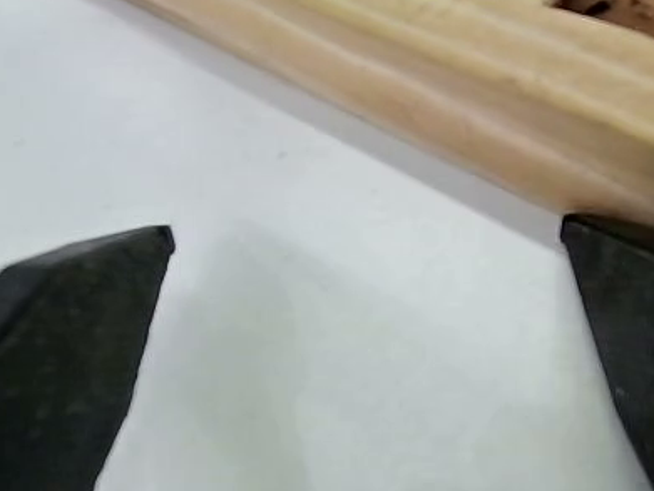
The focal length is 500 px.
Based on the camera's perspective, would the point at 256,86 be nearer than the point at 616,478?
No

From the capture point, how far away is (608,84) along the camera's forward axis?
81mm

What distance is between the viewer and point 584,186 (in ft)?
0.304

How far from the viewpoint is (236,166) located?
12.6 cm

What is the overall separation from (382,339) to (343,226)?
27 millimetres

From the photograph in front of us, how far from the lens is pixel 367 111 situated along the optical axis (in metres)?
0.120

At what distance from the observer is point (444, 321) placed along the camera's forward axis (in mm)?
100

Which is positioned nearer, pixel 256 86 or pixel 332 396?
pixel 332 396

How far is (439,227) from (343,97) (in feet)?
0.133

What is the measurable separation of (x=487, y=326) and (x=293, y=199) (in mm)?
51

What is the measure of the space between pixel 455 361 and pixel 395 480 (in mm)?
23

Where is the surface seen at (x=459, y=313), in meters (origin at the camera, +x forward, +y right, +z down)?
(0.100, 0.026, 0.013)

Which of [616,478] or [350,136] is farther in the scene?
[350,136]

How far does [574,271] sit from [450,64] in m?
0.045

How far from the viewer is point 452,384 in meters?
0.095

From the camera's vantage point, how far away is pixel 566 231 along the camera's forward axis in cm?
9.7

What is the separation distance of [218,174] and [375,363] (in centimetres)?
6.1

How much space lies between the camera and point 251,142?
12.8 centimetres

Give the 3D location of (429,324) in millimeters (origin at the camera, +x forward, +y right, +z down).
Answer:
(100, 20, 16)

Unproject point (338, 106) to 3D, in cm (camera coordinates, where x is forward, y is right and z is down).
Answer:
(12.7, 0.3, -3.6)

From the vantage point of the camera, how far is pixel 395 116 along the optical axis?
0.114m
